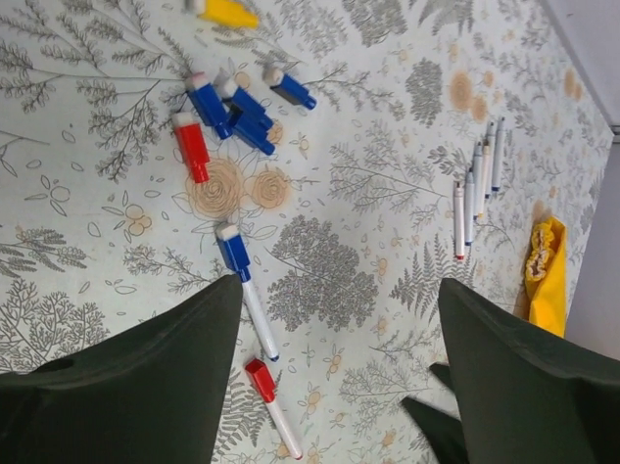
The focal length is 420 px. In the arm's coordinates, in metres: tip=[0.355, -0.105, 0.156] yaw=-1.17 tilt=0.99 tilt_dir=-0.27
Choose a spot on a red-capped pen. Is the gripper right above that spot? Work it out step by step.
Red-capped pen: pixel (186, 126)
Spot straight below the gripper: (175, 235)
Error right in the picture ≈ 0.004 m
Error up in the picture ≈ 0.064 m
Picture right, in the arm's axes = (cos(yaw), sin(yaw)) = (cos(-1.17), sin(-1.17)) = (0.390, -0.921)
Picture up, in the arm's axes = (-sin(yaw), cos(yaw)) = (0.921, 0.390)
Move = error right × picture right + error up × picture up = 0.004 × (0.390, -0.921) + 0.064 × (0.921, 0.390) = (0.061, 0.021) m
Target = tip + move = (0.355, -0.105) + (0.061, 0.021) = (0.416, -0.084) m
Length of the move = √(0.061² + 0.021²) = 0.065 m
Lined up (within 0.02 m)? 0.065 ≥ 0.02, so no
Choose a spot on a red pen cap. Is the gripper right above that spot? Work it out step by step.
Red pen cap: pixel (259, 373)
Spot straight below the gripper: (175, 235)
Error right in the picture ≈ 0.049 m
Error up in the picture ≈ -0.104 m
Picture right, in the arm's axes = (cos(yaw), sin(yaw)) = (cos(-1.17), sin(-1.17)) = (0.390, -0.921)
Picture up, in the arm's axes = (-sin(yaw), cos(yaw)) = (0.921, 0.390)
Move = error right × picture right + error up × picture up = 0.049 × (0.390, -0.921) + (-0.104) × (0.921, 0.390) = (-0.077, -0.086) m
Target = tip + move = (0.355, -0.105) + (-0.077, -0.086) = (0.278, -0.191) m
Length of the move = √((-0.077)² + (-0.086)²) = 0.115 m
Lined up (within 0.02 m)? 0.115 ≥ 0.02, so no
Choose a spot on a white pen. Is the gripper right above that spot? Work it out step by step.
White pen: pixel (457, 189)
Spot straight below the gripper: (175, 235)
Error right in the picture ≈ 0.306 m
Error up in the picture ≈ 0.017 m
Picture right, in the arm's axes = (cos(yaw), sin(yaw)) = (cos(-1.17), sin(-1.17)) = (0.390, -0.921)
Picture up, in the arm's axes = (-sin(yaw), cos(yaw)) = (0.921, 0.390)
Move = error right × picture right + error up × picture up = 0.306 × (0.390, -0.921) + 0.017 × (0.921, 0.390) = (0.135, -0.275) m
Target = tip + move = (0.355, -0.105) + (0.135, -0.275) = (0.490, -0.380) m
Length of the move = √(0.135² + (-0.275)²) = 0.306 m
Lined up (within 0.02 m)? 0.306 ≥ 0.02, so no
